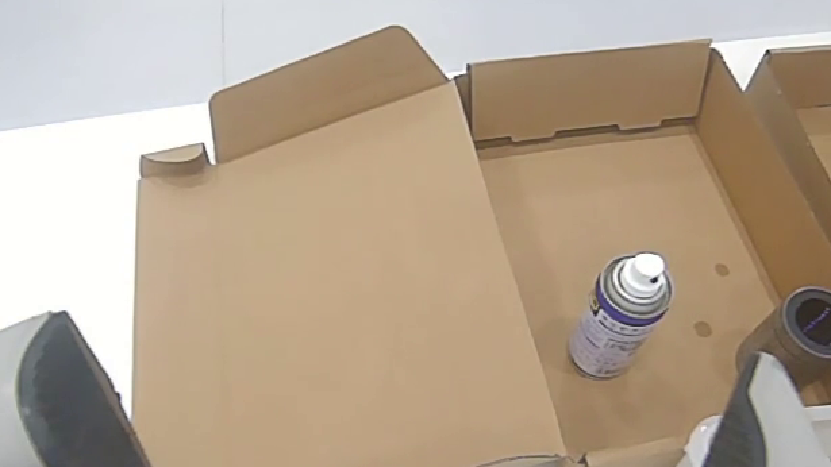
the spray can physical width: 38 millimetres.
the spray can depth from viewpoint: 382 millimetres.
